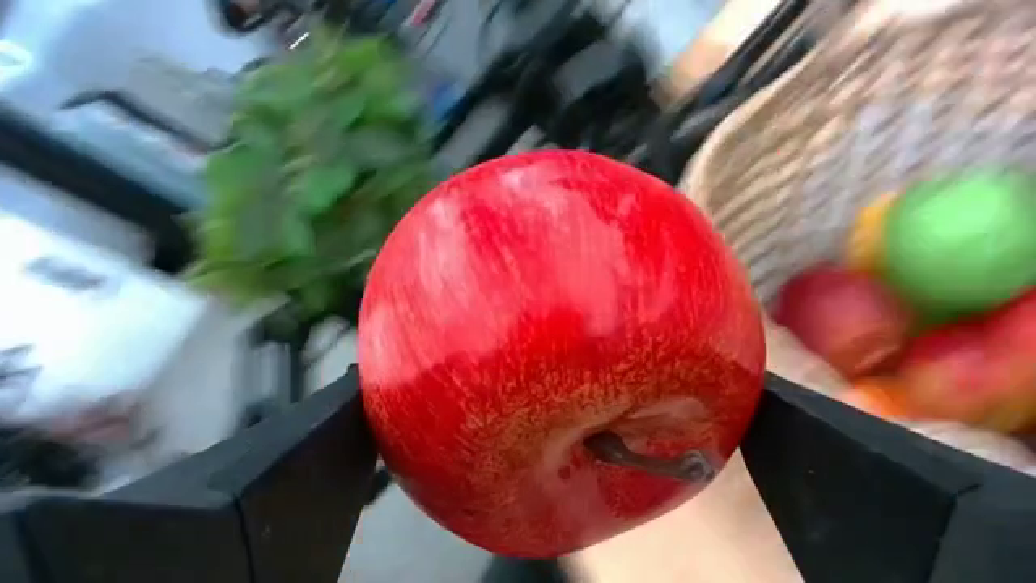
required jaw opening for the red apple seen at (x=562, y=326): 6.7 centimeters
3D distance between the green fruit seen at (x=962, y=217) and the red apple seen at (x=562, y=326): 33.8 centimeters
